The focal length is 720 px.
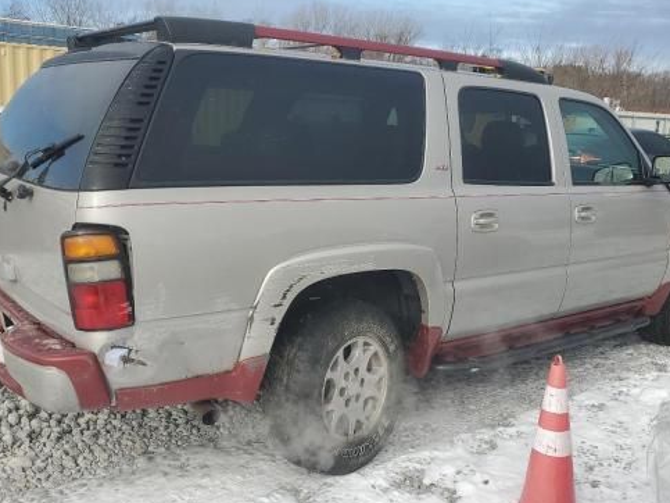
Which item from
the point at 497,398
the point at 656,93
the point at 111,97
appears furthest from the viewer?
the point at 656,93

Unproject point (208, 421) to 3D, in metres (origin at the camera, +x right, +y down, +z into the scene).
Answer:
(-0.59, 0.79, 3.37)

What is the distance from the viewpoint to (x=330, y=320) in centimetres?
323

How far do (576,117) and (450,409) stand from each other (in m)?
1.98

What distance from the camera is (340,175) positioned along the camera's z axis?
3.22 metres

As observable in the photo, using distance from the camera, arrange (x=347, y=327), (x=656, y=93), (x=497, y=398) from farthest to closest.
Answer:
(x=656, y=93)
(x=497, y=398)
(x=347, y=327)

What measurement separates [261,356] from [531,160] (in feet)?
6.78

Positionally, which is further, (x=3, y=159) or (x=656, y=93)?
(x=656, y=93)

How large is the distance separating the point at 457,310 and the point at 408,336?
0.94ft

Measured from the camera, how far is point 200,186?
2757mm

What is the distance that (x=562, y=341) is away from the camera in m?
4.40

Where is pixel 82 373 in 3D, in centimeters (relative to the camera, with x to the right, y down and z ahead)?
(-92, 44, 263)

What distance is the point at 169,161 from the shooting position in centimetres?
271

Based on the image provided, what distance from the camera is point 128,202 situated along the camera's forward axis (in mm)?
2590

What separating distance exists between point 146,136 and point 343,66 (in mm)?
1097

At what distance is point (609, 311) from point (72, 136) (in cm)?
366

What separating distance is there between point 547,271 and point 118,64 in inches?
103

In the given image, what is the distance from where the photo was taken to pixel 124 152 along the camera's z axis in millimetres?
2648

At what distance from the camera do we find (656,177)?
4913 mm

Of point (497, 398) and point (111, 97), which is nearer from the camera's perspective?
point (111, 97)

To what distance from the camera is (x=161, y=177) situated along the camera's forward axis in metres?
2.68

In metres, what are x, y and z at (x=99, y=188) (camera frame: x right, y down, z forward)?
(-0.85, -0.23, 2.59)

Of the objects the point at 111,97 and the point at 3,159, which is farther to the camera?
the point at 3,159
